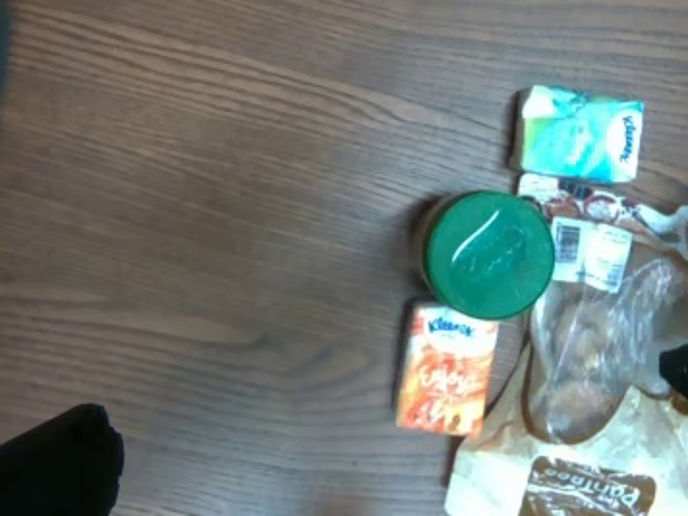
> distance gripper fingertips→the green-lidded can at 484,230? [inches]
about 8.6 inches
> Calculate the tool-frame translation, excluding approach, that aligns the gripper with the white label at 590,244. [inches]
right 4.2 inches and down 4.7 inches
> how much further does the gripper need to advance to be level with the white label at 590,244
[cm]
about 28.4 centimeters
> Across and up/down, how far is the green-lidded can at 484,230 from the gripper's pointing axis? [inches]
right 1.2 inches and down 2.7 inches
